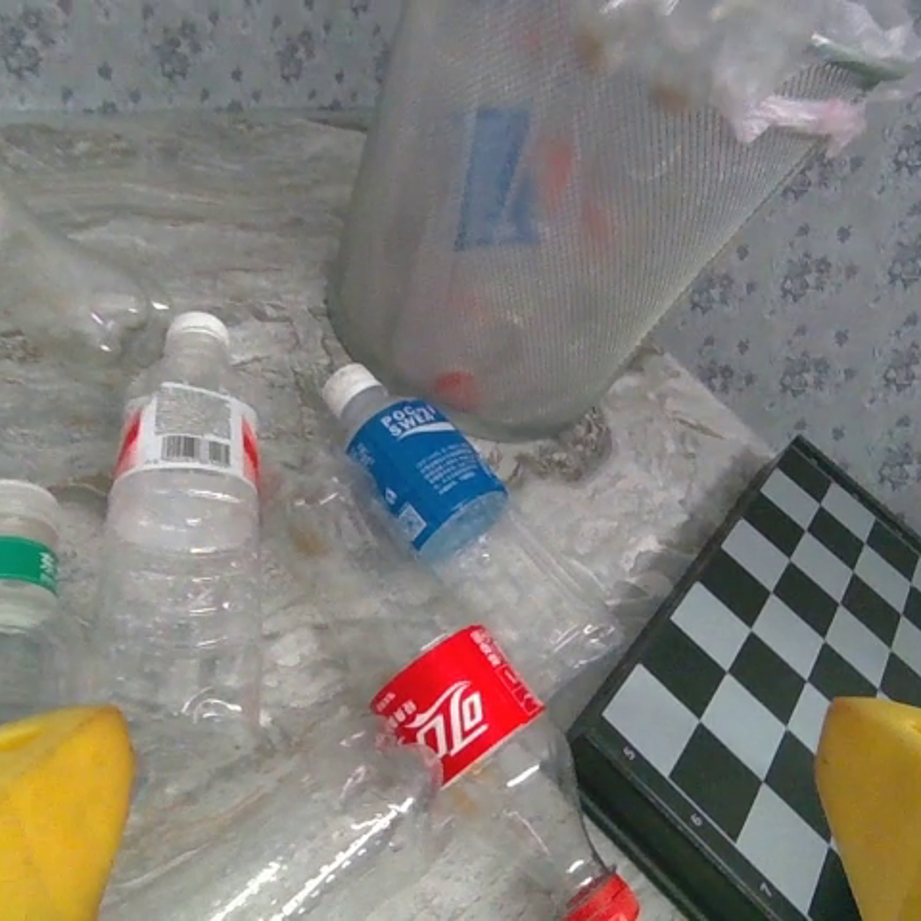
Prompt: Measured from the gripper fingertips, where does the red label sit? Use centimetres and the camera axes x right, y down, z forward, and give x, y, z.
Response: (-11.8, -4.7, 22.8)

